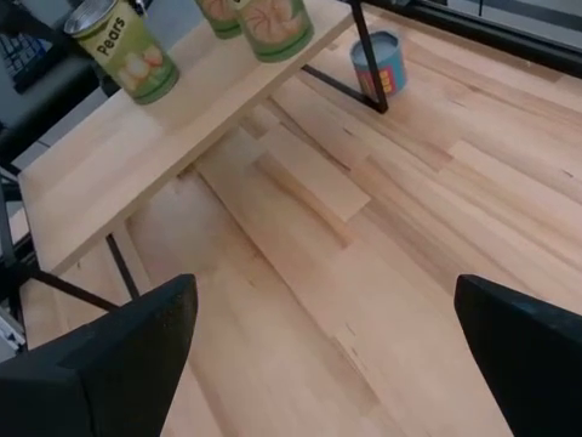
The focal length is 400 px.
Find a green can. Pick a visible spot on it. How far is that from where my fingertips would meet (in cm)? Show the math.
Where the fingertips would meet: at (333, 289), depth ≈ 10.9 cm
Green can: at (106, 26), depth ≈ 37.3 cm
Ahead = object depth - fingertip depth = 37.3 - 10.9 = 26.4 cm
Right of the fingertips ≈ -19.0 cm
Down from the fingertips ≈ -20.5 cm
Total distance = √(ahead² + right² + down²) = √(26.4² + (-19.0)² + (-20.5)²) = 38.4 cm
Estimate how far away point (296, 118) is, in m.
0.566
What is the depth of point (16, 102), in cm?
81.0
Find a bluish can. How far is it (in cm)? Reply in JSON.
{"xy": [386, 41], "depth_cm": 48.9}
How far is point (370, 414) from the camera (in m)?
0.337
